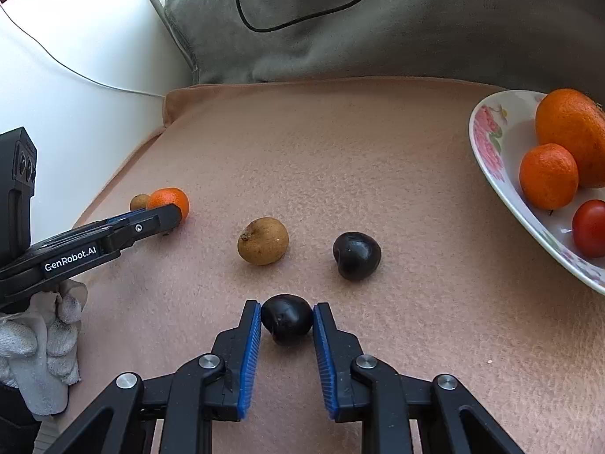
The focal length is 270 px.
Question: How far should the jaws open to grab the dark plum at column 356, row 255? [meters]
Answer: It's about 0.023 meters across.

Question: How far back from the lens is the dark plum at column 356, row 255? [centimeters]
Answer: The camera is 12.6 centimeters from the dark plum at column 356, row 255.

